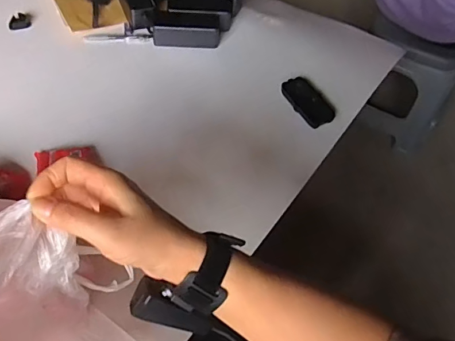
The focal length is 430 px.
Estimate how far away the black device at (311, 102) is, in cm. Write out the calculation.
Endpoints: (287, 80), (329, 123)
Real size ≈ 10.8 cm
Size in pixels = √((329 - 287)² + (123 - 80)²) = 60 px
Distance = focal length × real size / size in pixels = 430 × 10.8 / 60 = 77.4 cm
